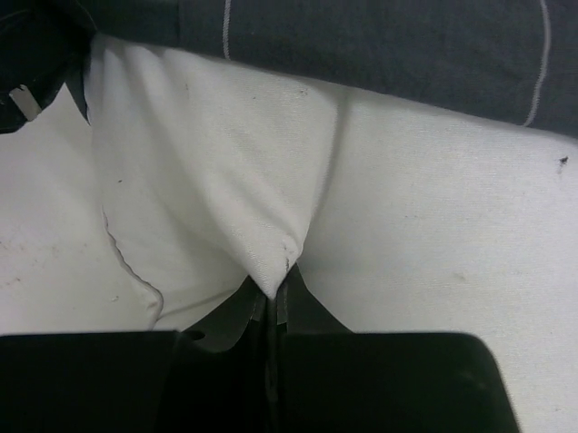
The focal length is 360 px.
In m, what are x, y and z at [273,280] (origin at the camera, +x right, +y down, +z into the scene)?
(-0.005, 0.021, 0.116)

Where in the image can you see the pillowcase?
[407,44]

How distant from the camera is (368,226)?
183 mm

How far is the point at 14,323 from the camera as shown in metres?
0.232

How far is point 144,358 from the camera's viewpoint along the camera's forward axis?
1.27 inches

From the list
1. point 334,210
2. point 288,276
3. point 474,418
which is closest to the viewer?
point 474,418

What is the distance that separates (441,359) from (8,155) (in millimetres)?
301

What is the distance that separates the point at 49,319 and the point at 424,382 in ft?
0.888

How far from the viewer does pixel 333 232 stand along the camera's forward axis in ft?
0.603

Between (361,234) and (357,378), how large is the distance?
0.512ft

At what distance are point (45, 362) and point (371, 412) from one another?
0.029 m

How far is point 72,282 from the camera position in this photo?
0.240 metres

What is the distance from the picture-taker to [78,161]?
252 millimetres

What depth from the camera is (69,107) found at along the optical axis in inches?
10.09

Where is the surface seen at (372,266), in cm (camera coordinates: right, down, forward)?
(4.3, 2.6, 18.3)

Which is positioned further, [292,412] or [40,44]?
[40,44]

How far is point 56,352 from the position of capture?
33 millimetres

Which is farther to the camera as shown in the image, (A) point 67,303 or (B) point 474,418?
(A) point 67,303

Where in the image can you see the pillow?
(271, 181)
